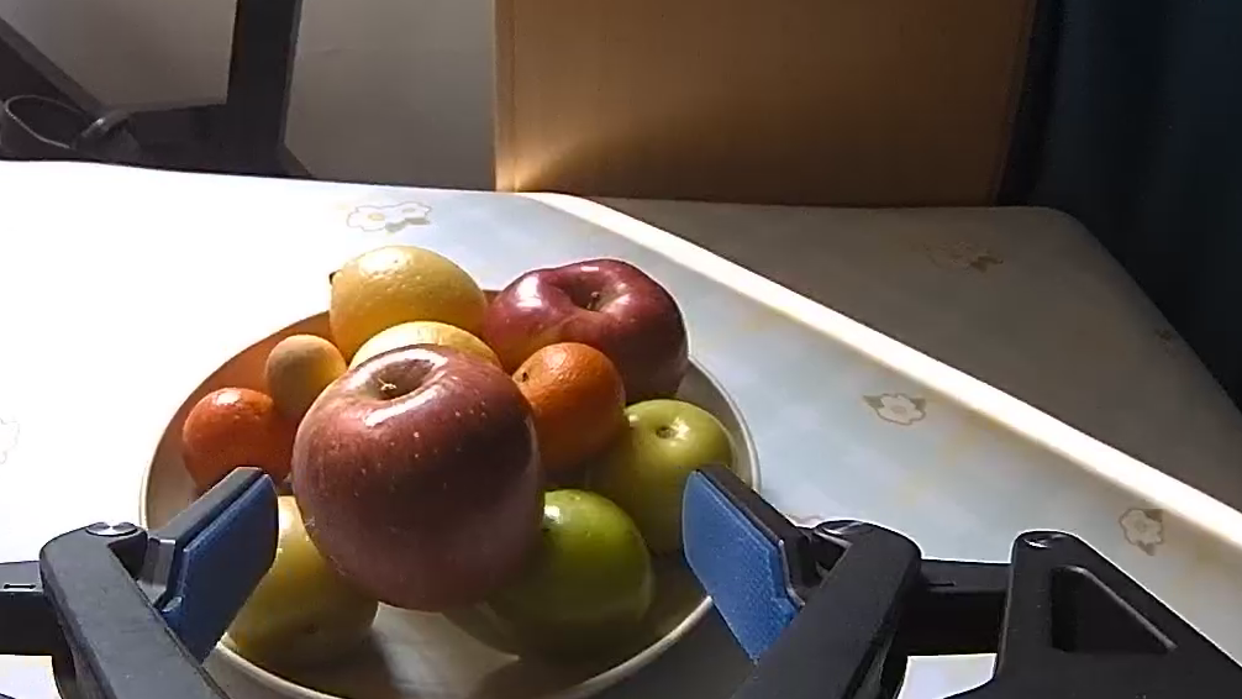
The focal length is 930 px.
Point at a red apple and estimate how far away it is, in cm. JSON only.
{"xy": [416, 485], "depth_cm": 19.3}
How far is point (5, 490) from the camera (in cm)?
30.0
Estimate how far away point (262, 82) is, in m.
0.861
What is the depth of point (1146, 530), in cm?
25.7
